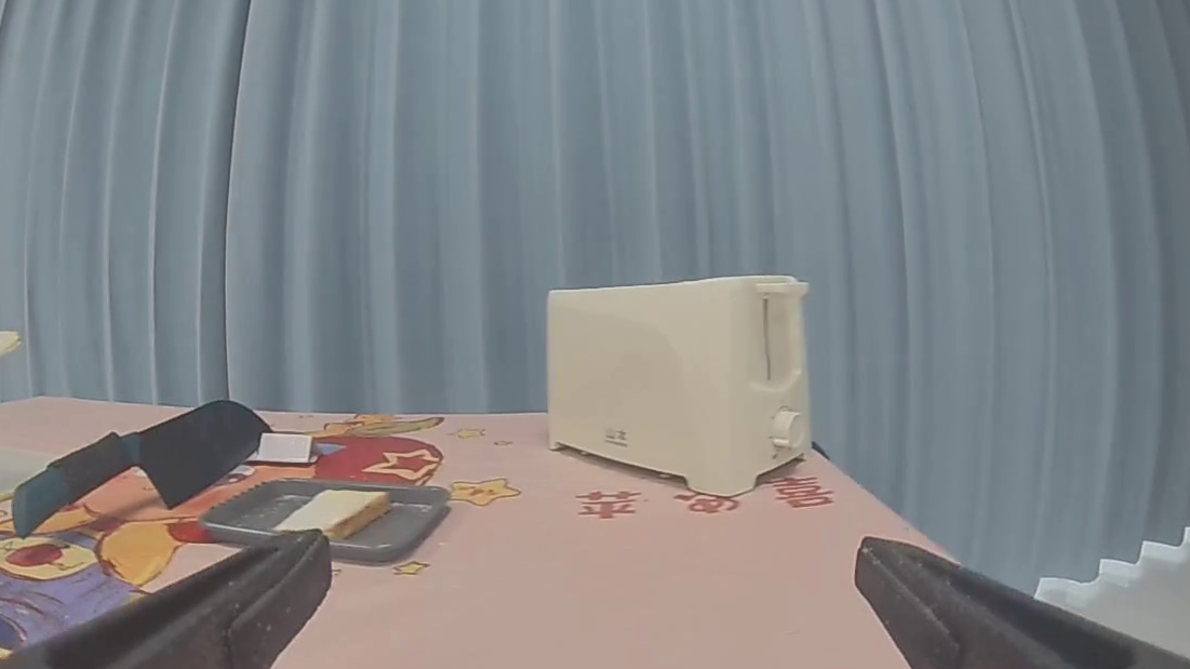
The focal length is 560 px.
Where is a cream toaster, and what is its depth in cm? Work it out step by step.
Position in the image: (680, 380)
Edges: (676, 283), (680, 477)
Span in pixels = √((680 − 676)² + (477 − 283)²) = 194 px
Actual span ≈ 15.0 cm
Distance from the camera = focal length × actual span / span in pixels = 560 × 15.0 / 194 = 43.3 cm
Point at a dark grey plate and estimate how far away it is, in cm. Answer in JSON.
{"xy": [248, 519], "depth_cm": 33.3}
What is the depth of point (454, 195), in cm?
123.1
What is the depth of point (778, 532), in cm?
32.3
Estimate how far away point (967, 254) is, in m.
1.20
